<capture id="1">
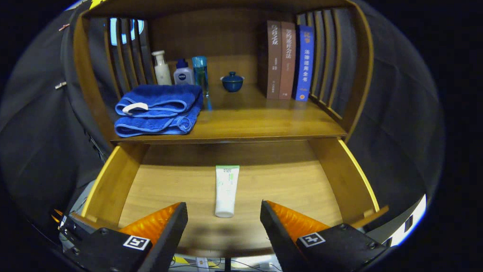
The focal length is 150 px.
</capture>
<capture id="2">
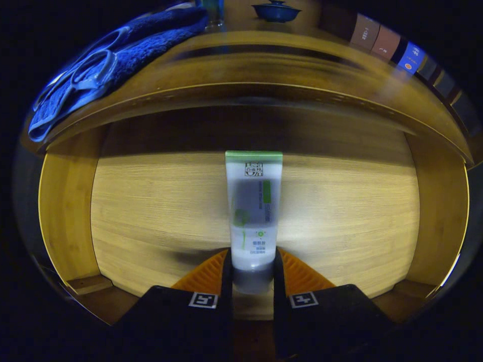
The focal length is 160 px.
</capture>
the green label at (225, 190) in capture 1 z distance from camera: 300 mm
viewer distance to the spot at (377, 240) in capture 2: 123 mm
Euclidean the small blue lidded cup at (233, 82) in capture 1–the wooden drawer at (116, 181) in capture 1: 425 mm
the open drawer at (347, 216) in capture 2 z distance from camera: 129 mm
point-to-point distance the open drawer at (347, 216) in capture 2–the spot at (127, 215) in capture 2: 230 mm
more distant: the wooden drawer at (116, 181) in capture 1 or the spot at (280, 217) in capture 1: the wooden drawer at (116, 181) in capture 1
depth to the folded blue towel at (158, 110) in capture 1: 271 mm
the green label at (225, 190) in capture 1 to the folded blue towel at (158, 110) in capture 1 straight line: 233 mm
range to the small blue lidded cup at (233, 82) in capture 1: 427 mm
